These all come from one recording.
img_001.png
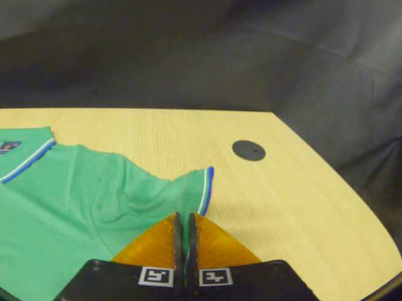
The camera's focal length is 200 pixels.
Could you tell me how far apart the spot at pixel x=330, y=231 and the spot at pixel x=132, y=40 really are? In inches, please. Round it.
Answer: around 18 inches
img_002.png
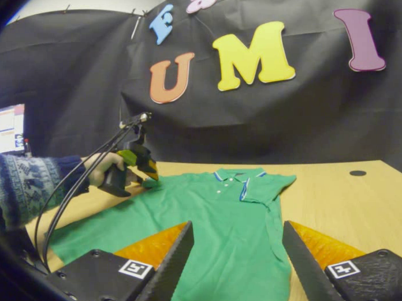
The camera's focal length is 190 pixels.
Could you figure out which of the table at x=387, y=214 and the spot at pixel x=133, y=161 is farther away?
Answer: the spot at pixel x=133, y=161
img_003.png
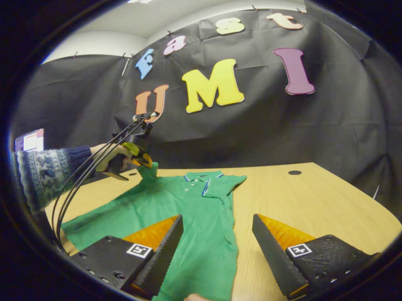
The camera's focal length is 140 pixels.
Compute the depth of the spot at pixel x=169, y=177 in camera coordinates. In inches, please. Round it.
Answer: around 23 inches
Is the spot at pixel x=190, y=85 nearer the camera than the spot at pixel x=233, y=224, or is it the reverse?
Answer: the spot at pixel x=233, y=224
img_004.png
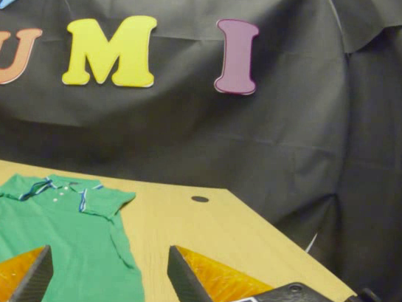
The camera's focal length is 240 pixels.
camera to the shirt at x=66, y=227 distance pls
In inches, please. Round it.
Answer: around 14 inches
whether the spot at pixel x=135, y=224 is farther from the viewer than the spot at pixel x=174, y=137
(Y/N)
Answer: N
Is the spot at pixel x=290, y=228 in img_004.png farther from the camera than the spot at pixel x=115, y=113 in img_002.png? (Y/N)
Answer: N
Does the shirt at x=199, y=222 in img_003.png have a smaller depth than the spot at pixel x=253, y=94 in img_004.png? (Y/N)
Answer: Y
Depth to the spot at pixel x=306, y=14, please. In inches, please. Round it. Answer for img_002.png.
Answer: around 18 inches
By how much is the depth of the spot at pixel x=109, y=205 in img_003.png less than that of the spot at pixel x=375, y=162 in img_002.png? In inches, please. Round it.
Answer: 3 inches
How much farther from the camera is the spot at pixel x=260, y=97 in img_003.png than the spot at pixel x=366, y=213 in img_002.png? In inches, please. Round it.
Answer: 14 inches
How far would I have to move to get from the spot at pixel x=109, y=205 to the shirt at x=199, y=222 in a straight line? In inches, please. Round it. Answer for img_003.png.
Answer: around 12 inches
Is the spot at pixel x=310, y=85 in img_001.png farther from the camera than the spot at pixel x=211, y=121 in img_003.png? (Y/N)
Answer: N
